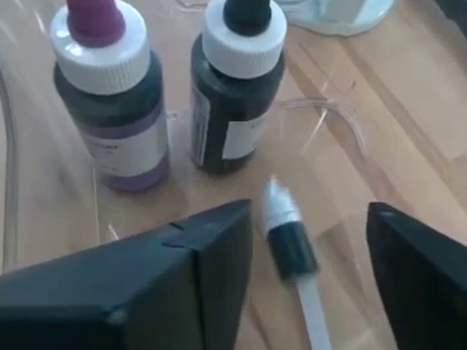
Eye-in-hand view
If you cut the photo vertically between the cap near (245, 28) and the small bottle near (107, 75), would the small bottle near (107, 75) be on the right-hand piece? no
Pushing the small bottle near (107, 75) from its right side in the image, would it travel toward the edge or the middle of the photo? the edge
